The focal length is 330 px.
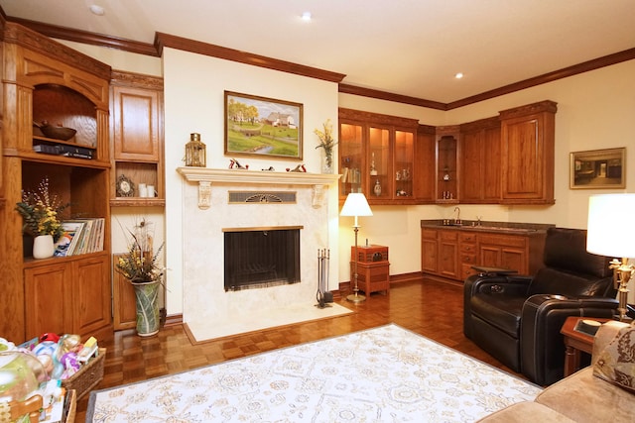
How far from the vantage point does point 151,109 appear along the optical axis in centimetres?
348

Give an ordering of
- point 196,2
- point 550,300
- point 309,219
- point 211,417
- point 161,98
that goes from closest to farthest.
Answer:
1. point 211,417
2. point 550,300
3. point 196,2
4. point 161,98
5. point 309,219

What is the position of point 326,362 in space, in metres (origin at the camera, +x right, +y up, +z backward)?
(0.08, -1.21, -2.66)

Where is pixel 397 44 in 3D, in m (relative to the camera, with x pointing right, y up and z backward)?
(0.88, 1.85, -3.65)

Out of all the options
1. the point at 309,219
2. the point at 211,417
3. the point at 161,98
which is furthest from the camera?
the point at 309,219

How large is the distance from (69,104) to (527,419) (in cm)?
435

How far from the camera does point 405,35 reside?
3443 mm

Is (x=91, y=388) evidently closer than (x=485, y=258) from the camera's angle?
Yes

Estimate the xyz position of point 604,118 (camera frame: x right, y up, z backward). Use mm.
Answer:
(3477, 1129, -4004)

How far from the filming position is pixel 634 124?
3760 mm

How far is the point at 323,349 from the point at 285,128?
2.58m

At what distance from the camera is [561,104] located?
14.4 ft

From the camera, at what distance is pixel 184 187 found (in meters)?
3.54

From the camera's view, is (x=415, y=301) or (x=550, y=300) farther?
(x=415, y=301)

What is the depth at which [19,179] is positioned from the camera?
254cm

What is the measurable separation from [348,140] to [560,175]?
2867 millimetres

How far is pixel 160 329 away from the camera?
11.1 ft

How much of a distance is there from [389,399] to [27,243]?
133 inches

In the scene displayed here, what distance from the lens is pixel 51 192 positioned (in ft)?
10.7

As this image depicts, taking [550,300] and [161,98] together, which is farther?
[161,98]

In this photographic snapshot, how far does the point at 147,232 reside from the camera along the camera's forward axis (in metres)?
3.69

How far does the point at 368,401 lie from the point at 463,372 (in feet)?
2.78

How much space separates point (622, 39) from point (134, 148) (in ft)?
17.3
